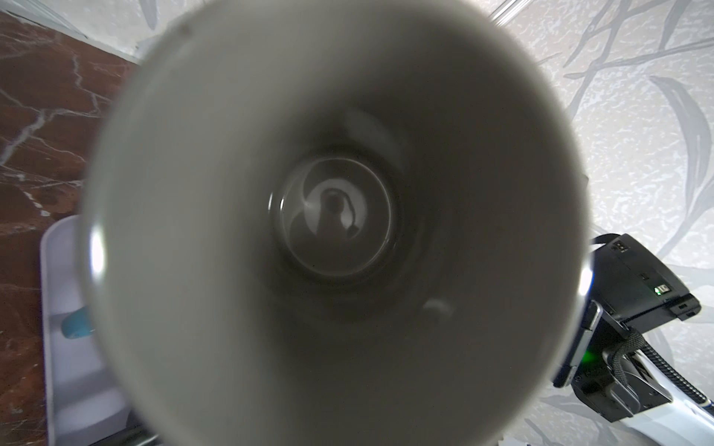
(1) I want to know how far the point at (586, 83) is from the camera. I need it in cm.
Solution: I'd estimate 58.2 cm.
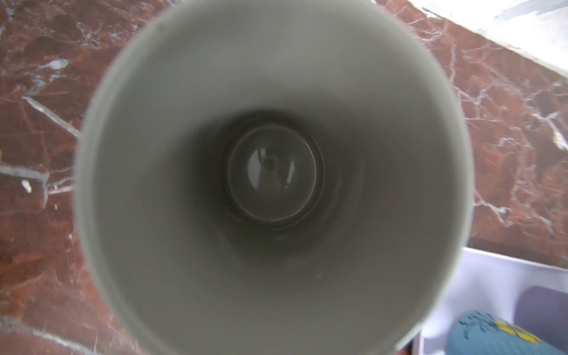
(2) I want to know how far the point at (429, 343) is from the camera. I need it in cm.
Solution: I'd estimate 19.9 cm.
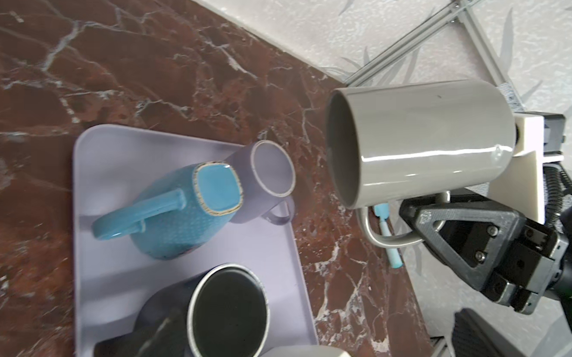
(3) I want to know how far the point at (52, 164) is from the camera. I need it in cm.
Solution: I'd estimate 29.8 cm.
